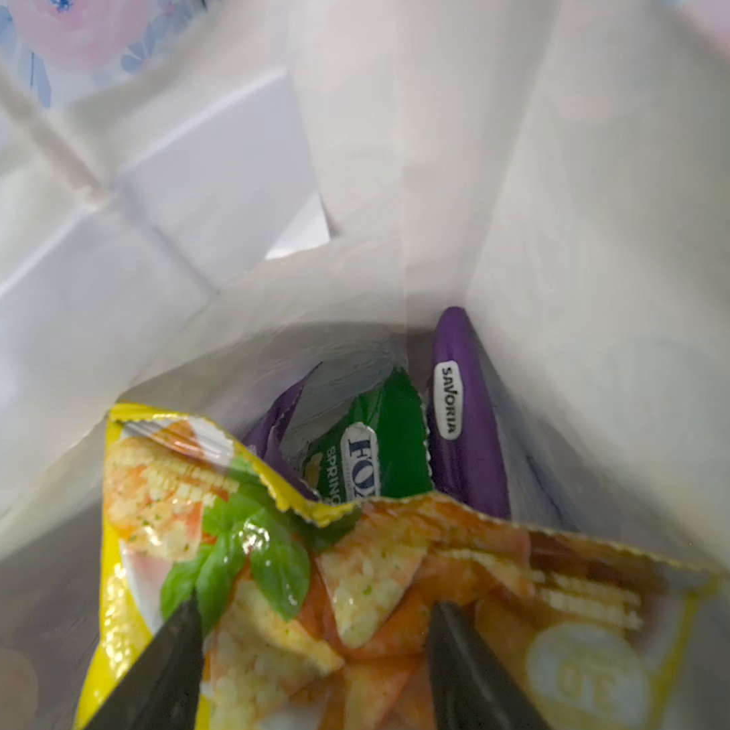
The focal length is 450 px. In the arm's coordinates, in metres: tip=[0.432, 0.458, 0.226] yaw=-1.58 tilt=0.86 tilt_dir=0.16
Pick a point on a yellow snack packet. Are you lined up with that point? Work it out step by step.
Yellow snack packet: pixel (317, 582)
Where the gripper would land if it went straight down: (314, 625)
Offset right in the picture ≈ 0.001 m
Offset up in the picture ≈ 0.008 m
Picture right, in the arm's axes = (cos(yaw), sin(yaw)) = (cos(-1.58), sin(-1.58)) = (-0.009, -1.000)
Picture up, in the arm's axes = (-sin(yaw), cos(yaw)) = (1.000, -0.009)
Move = offset right × picture right + offset up × picture up = 0.001 × (-0.009, -1.000) + 0.008 × (1.000, -0.009) = (0.008, -0.001) m
Goal = tip + move = (0.432, 0.458) + (0.008, -0.001) = (0.440, 0.457) m
Distance to move = √(0.008² + (-0.001)²) = 0.008 m
Lined up (within 0.02 m)? 0.008 < 0.02, so yes
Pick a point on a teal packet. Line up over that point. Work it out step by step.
Teal packet: pixel (370, 460)
Where the gripper would land if it went straight down: (314, 625)
Offset right in the picture ≈ 0.012 m
Offset up in the picture ≈ 0.040 m
Picture right, in the arm's axes = (cos(yaw), sin(yaw)) = (cos(-1.58), sin(-1.58)) = (-0.009, -1.000)
Picture up, in the arm's axes = (-sin(yaw), cos(yaw)) = (1.000, -0.009)
Move = offset right × picture right + offset up × picture up = 0.012 × (-0.009, -1.000) + 0.040 × (1.000, -0.009) = (0.040, -0.012) m
Goal = tip + move = (0.432, 0.458) + (0.040, -0.012) = (0.472, 0.446) m
Distance to move = √(0.040² + (-0.012)²) = 0.042 m
Lined up already (within 0.02 m)? 0.042 ≥ 0.02, so no
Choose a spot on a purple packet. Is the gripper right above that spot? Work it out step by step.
Purple packet: pixel (468, 468)
Where the gripper would land if it went straight down: (314, 625)
Offset right in the picture ≈ 0.042 m
Offset up in the picture ≈ 0.036 m
Picture right, in the arm's axes = (cos(yaw), sin(yaw)) = (cos(-1.58), sin(-1.58)) = (-0.009, -1.000)
Picture up, in the arm's axes = (-sin(yaw), cos(yaw)) = (1.000, -0.009)
Move = offset right × picture right + offset up × picture up = 0.042 × (-0.009, -1.000) + 0.036 × (1.000, -0.009) = (0.036, -0.042) m
Goal = tip + move = (0.432, 0.458) + (0.036, -0.042) = (0.468, 0.416) m
Distance to move = √(0.036² + (-0.042)²) = 0.055 m
Lined up (within 0.02 m)? 0.055 ≥ 0.02, so no
